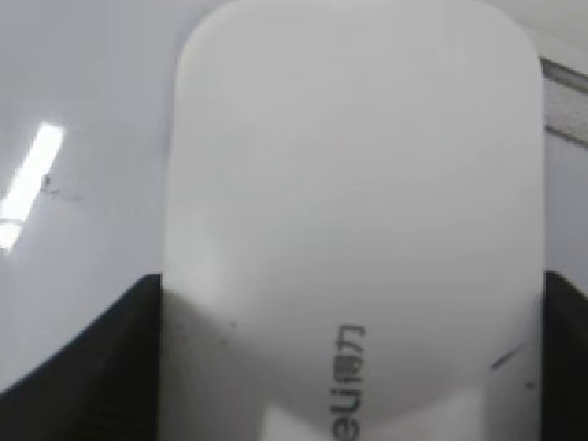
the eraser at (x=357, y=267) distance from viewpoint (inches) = 4.2
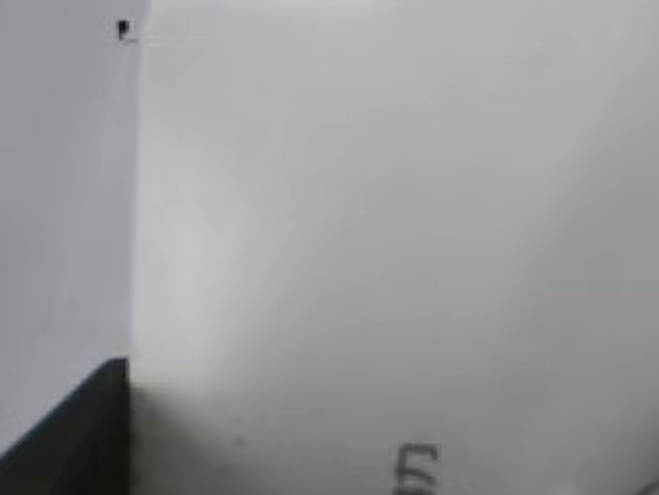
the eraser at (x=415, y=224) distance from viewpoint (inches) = 4.2
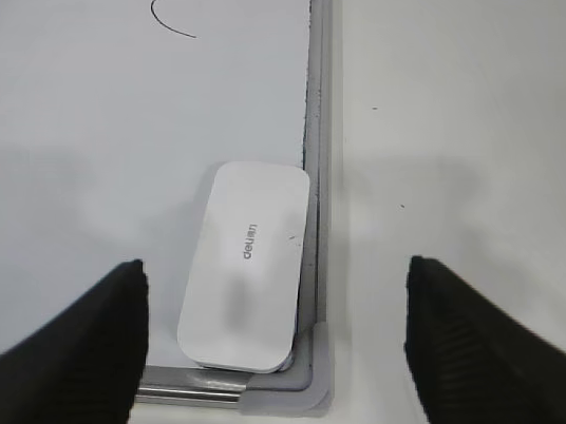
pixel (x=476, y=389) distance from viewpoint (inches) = 3.4
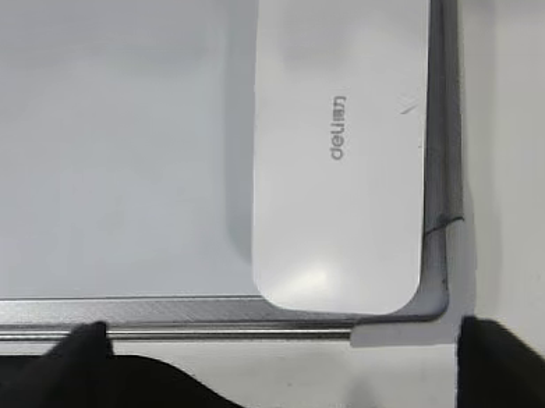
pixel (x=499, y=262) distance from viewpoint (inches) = 11.3
